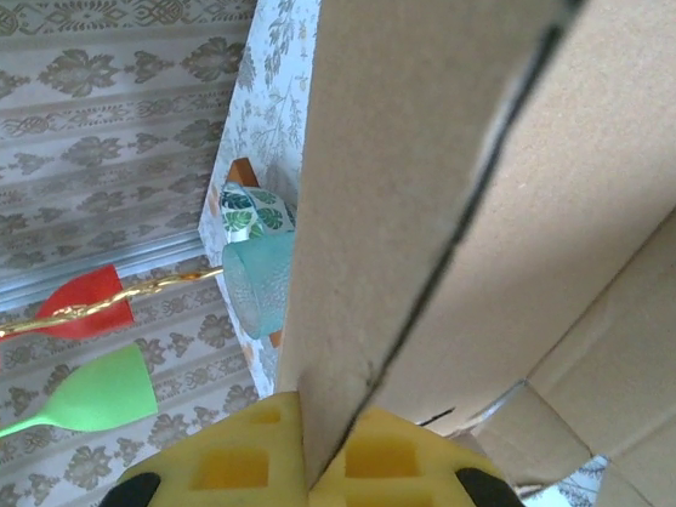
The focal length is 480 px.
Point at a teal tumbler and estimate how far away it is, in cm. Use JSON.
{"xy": [255, 265], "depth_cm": 34.4}
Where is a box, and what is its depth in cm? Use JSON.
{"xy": [608, 284], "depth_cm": 22.4}
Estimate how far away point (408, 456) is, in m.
0.07
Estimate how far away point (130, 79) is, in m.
0.49
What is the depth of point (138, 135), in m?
0.58
